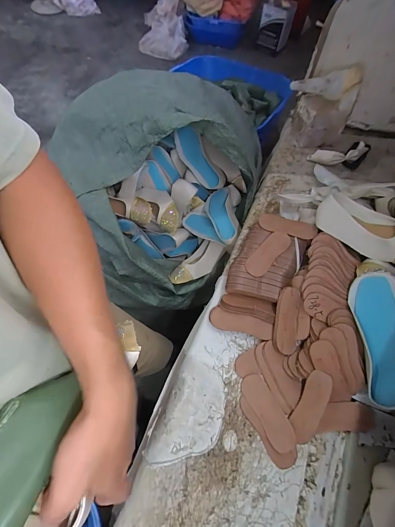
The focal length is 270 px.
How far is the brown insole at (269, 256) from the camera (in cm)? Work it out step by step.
Opposite edges: (285, 233), (249, 274)
Physical size: about 12.7 cm
Size in pixels = sqrt((285 - 249)^2 + (274 - 233)^2) = 55 px
Distance from the camera = focal length * physical size / size in pixels = 270 * 12.7 / 55 = 62.3 cm
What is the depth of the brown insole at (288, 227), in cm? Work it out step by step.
Opposite edges: (258, 219), (316, 234)
Physical size: about 15.0 cm
Size in pixels = sqrt((316 - 258)^2 + (234 - 219)^2) = 60 px
Distance from the camera = focal length * physical size / size in pixels = 270 * 15.0 / 60 = 67.5 cm
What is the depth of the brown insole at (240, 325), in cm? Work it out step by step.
Opposite edges: (209, 315), (272, 333)
Physical size: about 14.4 cm
Size in pixels = sqrt((272 - 209)^2 + (333 - 315)^2) = 66 px
Distance from the camera = focal length * physical size / size in pixels = 270 * 14.4 / 66 = 58.9 cm
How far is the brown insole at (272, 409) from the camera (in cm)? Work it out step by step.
Opposite edges: (247, 375), (289, 450)
Physical size: about 16.6 cm
Size in pixels = sqrt((289 - 247)^2 + (450 - 375)^2) = 86 px
Distance from the camera = focal length * physical size / size in pixels = 270 * 16.6 / 86 = 52.1 cm
